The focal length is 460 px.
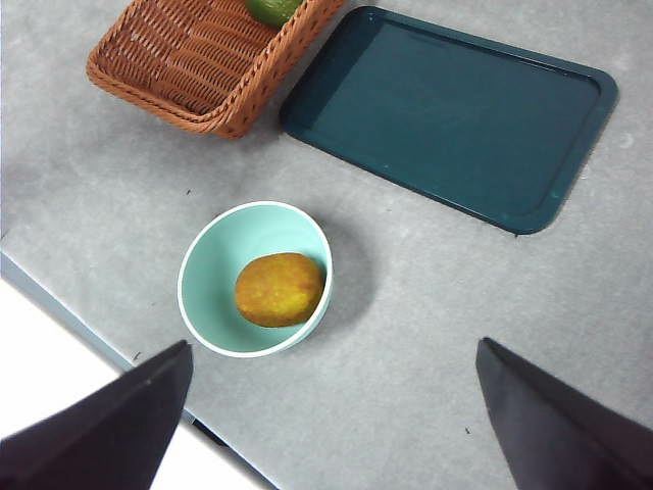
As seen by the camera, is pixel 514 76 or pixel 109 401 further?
pixel 514 76

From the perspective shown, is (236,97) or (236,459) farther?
(236,97)

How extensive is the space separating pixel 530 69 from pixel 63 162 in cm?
48.2

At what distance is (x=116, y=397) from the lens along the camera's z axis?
0.090 metres

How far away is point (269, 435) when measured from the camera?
349 millimetres

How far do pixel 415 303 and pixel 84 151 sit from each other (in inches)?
15.53

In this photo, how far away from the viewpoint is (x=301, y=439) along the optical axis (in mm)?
342

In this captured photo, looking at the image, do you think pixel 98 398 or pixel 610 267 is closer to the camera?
pixel 98 398

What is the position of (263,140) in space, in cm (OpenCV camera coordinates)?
(-7.0, -10.2, 45.4)

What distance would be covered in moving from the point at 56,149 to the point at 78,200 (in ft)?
0.269

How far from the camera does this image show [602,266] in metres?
0.338

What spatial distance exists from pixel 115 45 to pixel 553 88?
1.397ft

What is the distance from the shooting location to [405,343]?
13.81 inches

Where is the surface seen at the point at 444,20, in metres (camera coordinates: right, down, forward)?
(0.108, -0.219, 0.455)

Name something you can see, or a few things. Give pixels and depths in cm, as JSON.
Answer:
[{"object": "black plate", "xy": [449, 113], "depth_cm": 41.2}]

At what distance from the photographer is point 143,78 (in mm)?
497

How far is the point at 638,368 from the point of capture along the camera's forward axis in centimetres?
30.9

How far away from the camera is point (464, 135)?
1.312 feet
